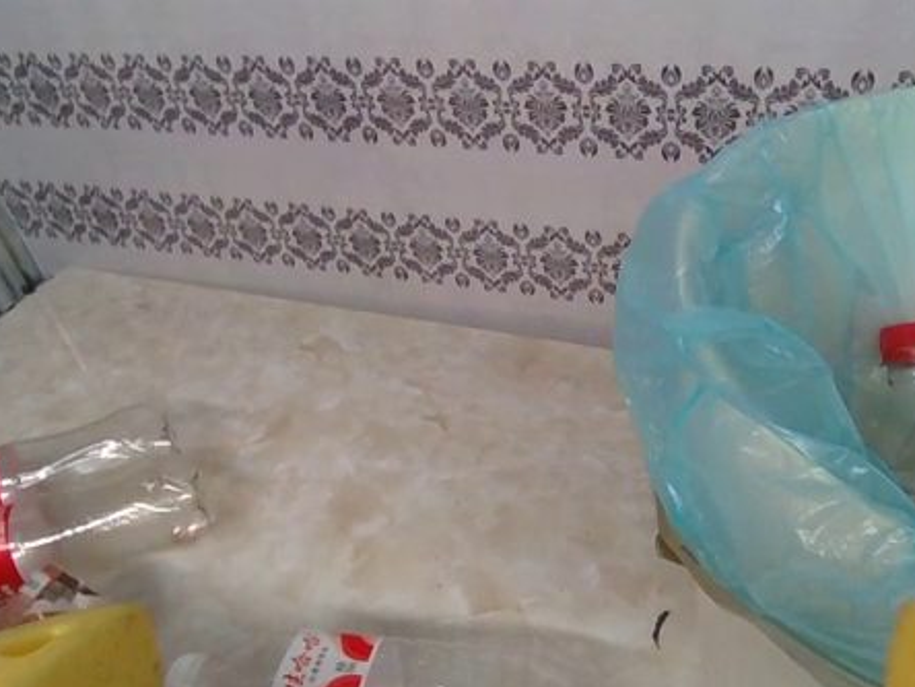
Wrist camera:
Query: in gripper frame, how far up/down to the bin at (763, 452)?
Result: Down 3.6 cm
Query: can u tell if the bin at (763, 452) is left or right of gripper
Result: Right
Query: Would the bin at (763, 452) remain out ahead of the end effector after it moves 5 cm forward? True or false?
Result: True
